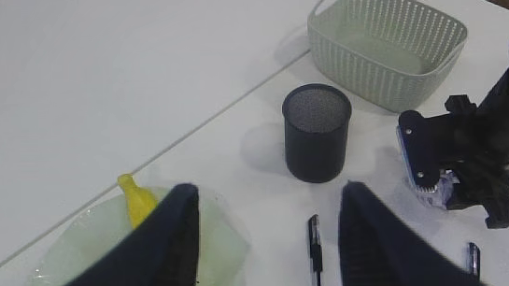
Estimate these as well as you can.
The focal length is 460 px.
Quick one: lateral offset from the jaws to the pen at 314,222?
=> right 5.9 cm
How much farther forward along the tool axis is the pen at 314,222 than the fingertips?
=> 35.7 cm
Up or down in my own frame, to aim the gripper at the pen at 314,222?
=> down
